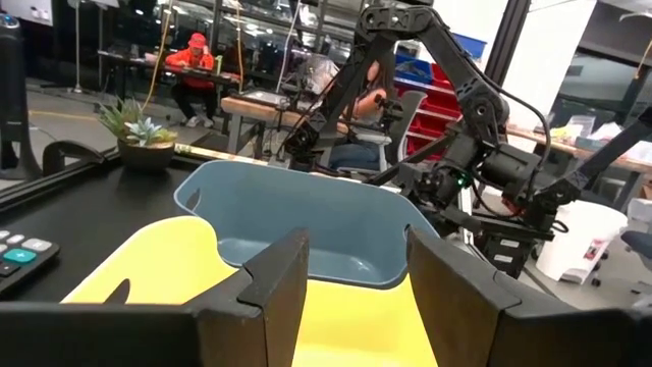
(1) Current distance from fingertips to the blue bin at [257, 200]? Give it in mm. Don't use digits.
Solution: three hundred ninety-three millimetres
